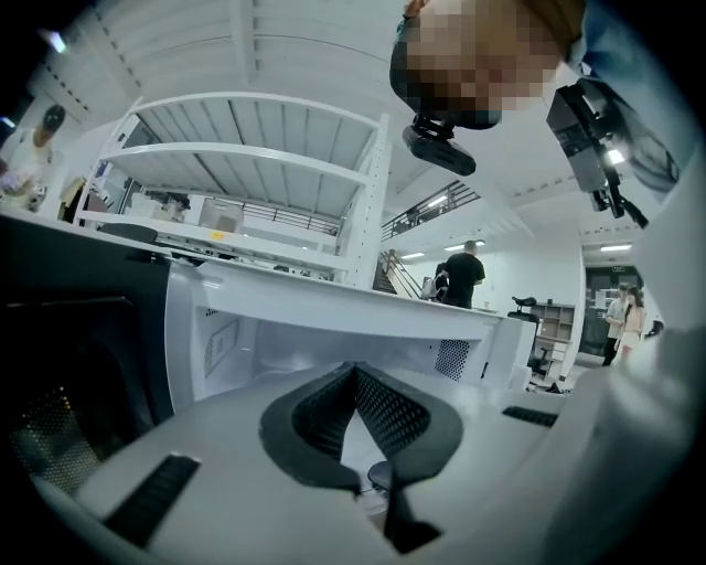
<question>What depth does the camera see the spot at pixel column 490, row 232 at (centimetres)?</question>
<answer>314.6</answer>
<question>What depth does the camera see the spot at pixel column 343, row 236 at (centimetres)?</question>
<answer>103.2</answer>
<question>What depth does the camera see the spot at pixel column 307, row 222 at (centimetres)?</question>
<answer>574.1</answer>
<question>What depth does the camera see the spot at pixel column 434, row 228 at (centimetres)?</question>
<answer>384.6</answer>
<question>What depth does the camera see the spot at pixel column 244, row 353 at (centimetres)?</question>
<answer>27.0</answer>
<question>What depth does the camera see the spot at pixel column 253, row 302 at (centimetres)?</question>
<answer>9.3</answer>
